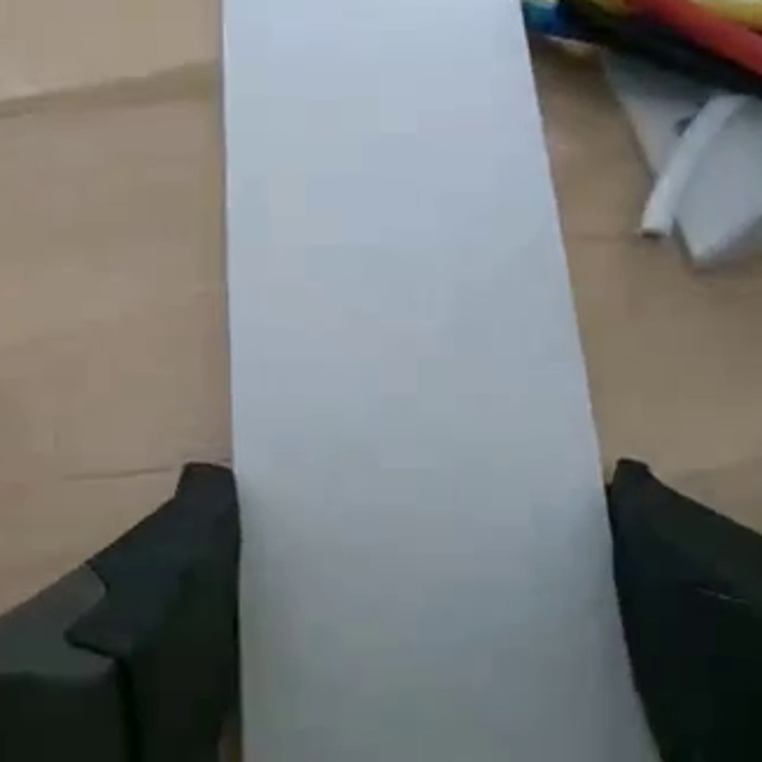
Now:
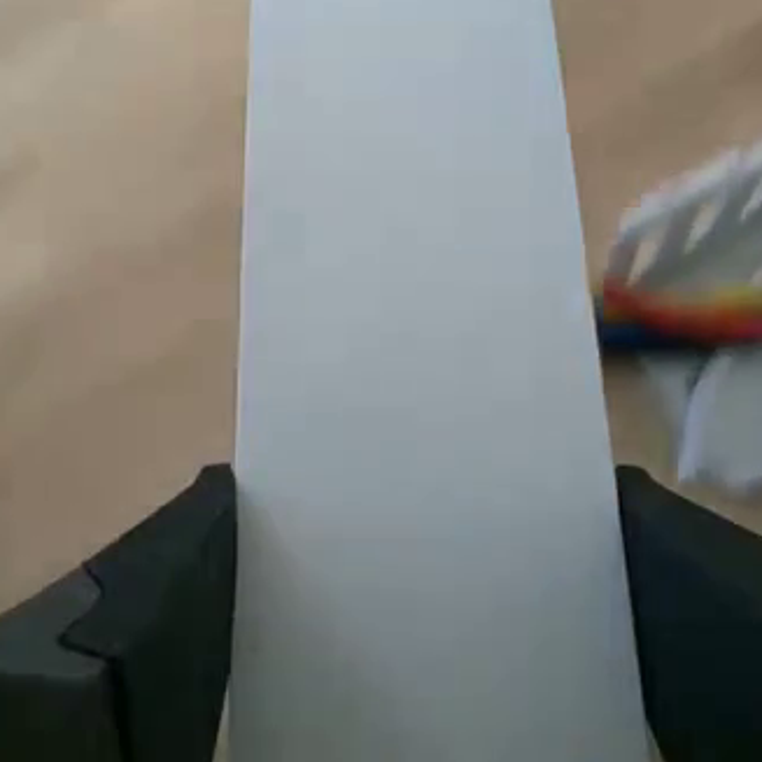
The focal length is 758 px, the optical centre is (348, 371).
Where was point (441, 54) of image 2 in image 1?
out of view
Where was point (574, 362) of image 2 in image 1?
moved
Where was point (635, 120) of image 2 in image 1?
out of view
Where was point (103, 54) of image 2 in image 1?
out of view
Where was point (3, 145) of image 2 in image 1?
out of view
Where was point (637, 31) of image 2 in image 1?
out of view
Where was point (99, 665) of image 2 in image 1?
on the gripper
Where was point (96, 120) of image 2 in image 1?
out of view
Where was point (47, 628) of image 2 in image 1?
on the gripper
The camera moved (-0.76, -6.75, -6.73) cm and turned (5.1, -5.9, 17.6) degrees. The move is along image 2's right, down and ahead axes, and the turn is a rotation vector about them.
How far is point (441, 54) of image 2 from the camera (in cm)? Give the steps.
In image 1: out of view, so can't triangulate
Depth by eye: about 12.5 cm
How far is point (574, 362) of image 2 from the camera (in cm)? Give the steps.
In image 1: it moved, so can't triangulate
Depth by eye: about 10.4 cm
